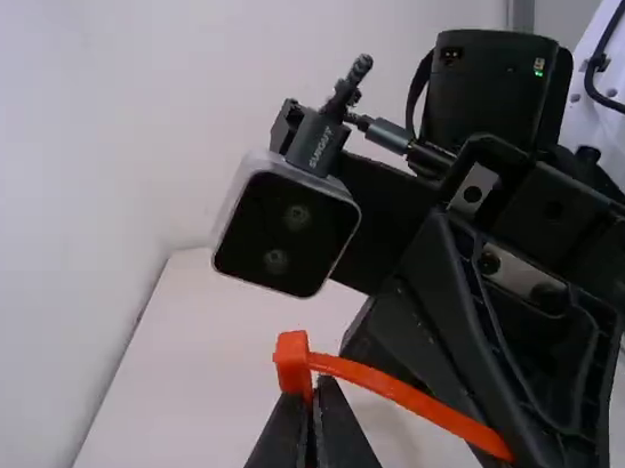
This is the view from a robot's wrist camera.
the surface at (89,106) depth beyond the surface at (310,114)	62.4 centimetres
the surface at (411,152) depth beyond the surface at (317,202)	4.1 centimetres
the surface at (61,25) depth beyond the surface at (278,437)	65.9 centimetres
